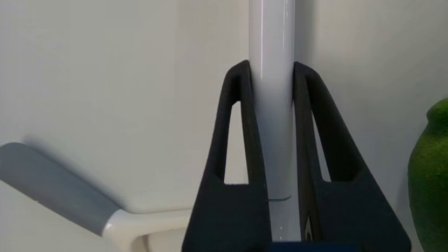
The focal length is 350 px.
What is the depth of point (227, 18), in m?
0.16
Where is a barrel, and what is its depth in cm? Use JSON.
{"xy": [272, 53], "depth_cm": 12.2}
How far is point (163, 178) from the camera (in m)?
0.19
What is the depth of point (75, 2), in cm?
19.6
